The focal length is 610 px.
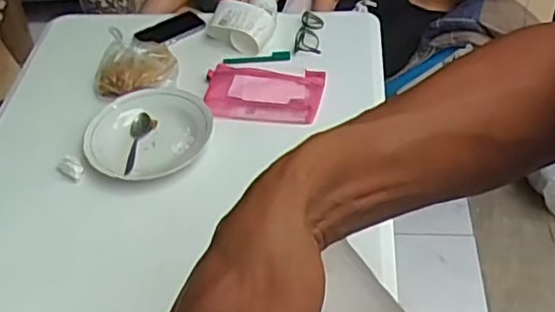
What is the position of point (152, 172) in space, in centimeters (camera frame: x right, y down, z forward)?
(-21.5, 2.8, 105.3)

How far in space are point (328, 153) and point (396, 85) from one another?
1.185 m

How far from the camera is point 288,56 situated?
1.253 m

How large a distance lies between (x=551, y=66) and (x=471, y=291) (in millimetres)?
1905

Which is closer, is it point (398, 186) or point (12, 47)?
point (398, 186)

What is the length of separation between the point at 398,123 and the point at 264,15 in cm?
97.0

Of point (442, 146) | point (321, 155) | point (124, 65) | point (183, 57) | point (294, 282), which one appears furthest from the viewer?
point (183, 57)

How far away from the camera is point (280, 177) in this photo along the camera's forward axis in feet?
1.007

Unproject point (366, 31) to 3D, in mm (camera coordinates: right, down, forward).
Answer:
(197, -276, 1358)

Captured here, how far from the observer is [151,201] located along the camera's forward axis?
105.3 cm

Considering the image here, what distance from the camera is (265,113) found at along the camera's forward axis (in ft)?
3.721

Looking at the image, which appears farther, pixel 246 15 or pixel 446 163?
pixel 246 15

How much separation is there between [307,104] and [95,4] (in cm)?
177.2

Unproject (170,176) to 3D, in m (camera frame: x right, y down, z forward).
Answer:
(-0.183, 0.034, 1.051)

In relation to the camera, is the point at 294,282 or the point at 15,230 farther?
the point at 15,230

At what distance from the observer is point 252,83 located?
117.2 cm

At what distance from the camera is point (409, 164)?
34.8 cm

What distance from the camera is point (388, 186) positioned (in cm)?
34.5

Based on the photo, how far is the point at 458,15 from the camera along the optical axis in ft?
4.566

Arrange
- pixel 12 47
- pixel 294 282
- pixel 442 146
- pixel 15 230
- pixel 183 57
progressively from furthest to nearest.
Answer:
pixel 12 47 > pixel 183 57 > pixel 15 230 > pixel 442 146 > pixel 294 282

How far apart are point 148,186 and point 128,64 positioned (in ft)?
0.908

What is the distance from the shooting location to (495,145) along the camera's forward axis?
37.0 cm

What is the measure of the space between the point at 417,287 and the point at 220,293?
196.7 cm
